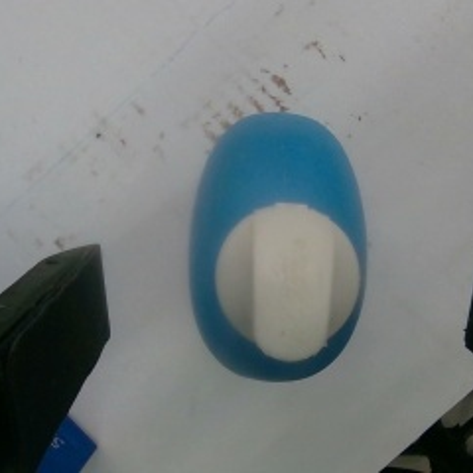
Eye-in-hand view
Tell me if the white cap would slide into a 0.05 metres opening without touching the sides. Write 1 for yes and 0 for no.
1
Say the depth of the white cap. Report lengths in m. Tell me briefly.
0.089 metres, roughly.
